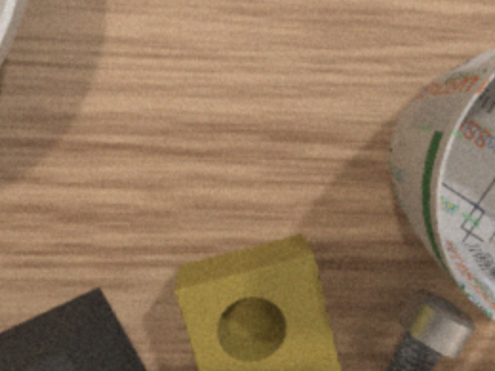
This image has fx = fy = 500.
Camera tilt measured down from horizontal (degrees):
77°
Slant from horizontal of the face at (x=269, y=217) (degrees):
0°
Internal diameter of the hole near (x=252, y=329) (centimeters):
2.4 cm
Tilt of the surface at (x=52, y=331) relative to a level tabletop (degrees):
90°
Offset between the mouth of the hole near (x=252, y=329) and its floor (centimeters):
1.8 cm
